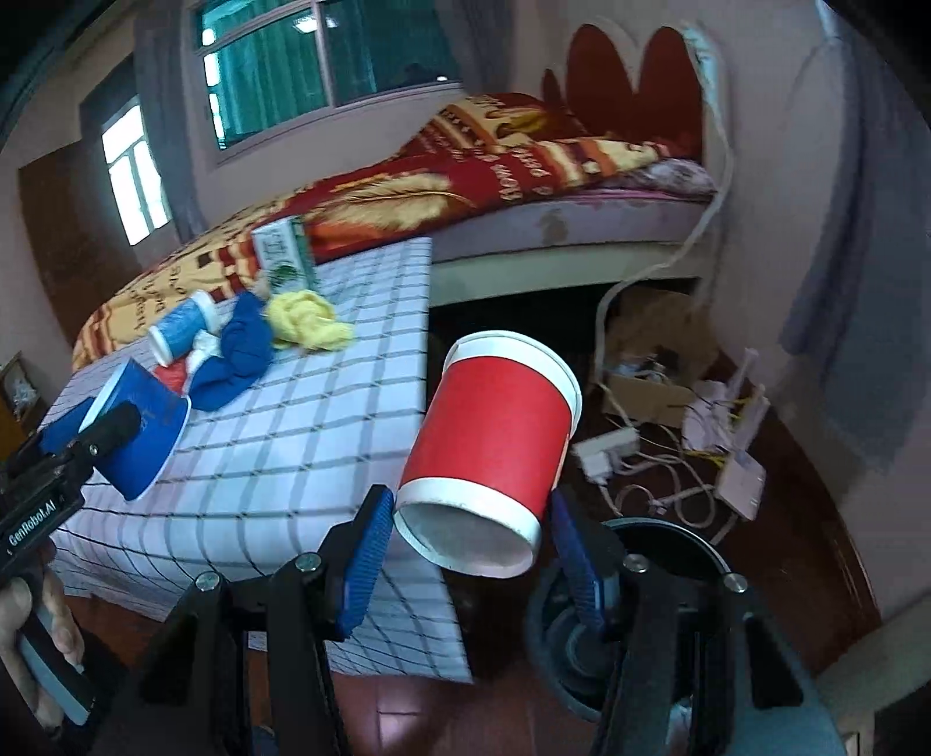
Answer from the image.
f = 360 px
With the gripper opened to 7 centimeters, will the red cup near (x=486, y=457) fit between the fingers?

yes

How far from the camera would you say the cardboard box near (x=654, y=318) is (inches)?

The cardboard box near (x=654, y=318) sits about 33.6 inches away.

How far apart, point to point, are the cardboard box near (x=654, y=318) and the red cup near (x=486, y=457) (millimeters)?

I'd say 921 millimeters.

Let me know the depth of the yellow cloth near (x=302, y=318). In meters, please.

It's about 0.339 meters away.

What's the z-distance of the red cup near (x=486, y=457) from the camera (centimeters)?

Somewhere near 11.3 centimeters.

